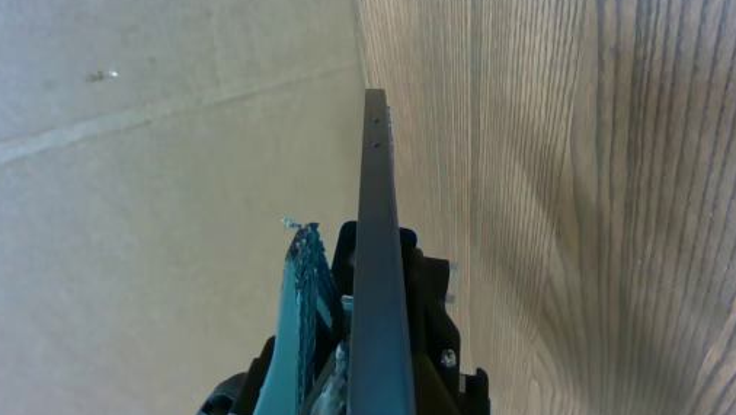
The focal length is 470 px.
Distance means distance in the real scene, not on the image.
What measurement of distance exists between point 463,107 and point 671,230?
179 millimetres

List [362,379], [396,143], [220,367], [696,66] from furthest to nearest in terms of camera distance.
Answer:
[220,367] → [396,143] → [696,66] → [362,379]

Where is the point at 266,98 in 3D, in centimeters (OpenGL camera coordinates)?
(-9.4, 10.2, -44.7)

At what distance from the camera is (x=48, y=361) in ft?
1.429

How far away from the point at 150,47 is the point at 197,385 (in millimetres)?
366

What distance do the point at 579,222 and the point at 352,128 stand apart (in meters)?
0.270

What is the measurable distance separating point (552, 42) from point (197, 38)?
0.277 metres

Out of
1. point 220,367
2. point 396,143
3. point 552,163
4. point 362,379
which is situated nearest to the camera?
point 362,379

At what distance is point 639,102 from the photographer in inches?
9.88

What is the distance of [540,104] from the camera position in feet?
1.021

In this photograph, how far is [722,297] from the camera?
255 mm

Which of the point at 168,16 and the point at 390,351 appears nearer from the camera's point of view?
the point at 390,351

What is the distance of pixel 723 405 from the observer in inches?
11.13

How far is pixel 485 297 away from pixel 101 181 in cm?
36.4

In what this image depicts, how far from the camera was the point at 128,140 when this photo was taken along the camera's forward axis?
0.396 meters

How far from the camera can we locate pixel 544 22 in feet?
0.926

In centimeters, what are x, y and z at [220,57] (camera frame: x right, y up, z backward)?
(-12.5, 12.8, -40.8)

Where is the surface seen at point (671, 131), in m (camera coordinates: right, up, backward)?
(0.163, 0.041, -0.243)

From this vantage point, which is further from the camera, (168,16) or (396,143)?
(396,143)

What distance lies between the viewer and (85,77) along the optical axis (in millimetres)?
361

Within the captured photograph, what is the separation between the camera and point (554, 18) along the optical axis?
0.902ft

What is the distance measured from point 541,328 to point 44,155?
1.401 ft

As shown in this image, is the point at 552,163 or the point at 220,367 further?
the point at 220,367
